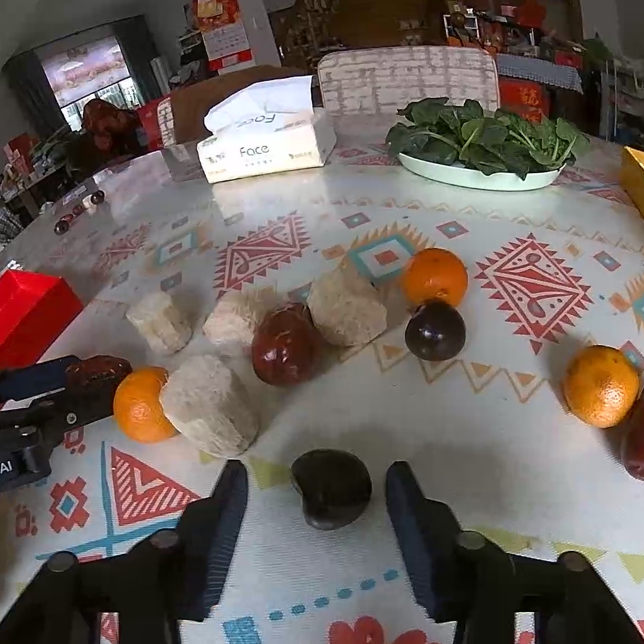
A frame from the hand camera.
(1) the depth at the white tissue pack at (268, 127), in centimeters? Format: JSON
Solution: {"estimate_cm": 30.9}
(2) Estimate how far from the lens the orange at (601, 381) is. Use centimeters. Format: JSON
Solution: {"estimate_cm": 10.2}
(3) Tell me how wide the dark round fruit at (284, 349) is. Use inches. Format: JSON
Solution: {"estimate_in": 1.2}
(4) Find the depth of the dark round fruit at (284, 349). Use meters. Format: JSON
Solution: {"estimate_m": 0.144}
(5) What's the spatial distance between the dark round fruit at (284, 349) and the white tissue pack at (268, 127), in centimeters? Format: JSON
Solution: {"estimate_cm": 29.7}
